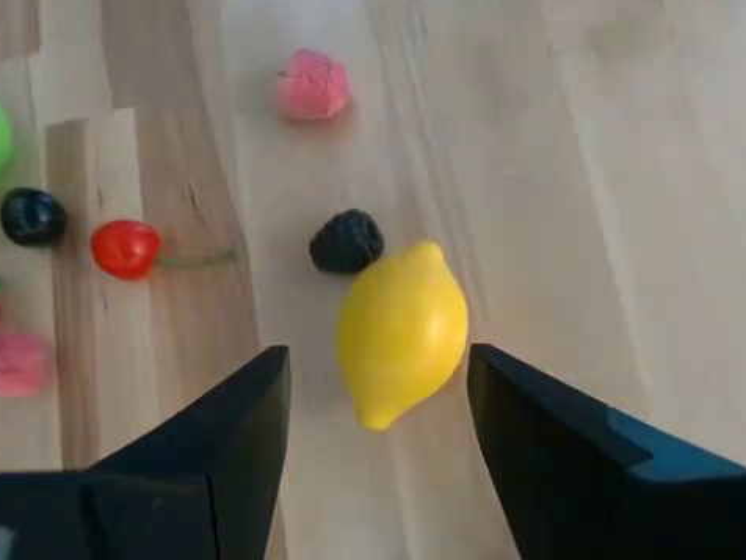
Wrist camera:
If the robot must leave behind whichever item appears nearer the top of the photo, which of the yellow toy lemon or the small red tomato @ (124,239) does it take?

the yellow toy lemon

If something is placed just right of the small red tomato @ (124,239) in the picture, is it on the side of the small red tomato @ (124,239) that faces the yellow toy lemon?

yes

If I stand where the camera is, which way do I move my hand to go from the yellow toy lemon to the small red tomato @ (124,239), right or left?

left

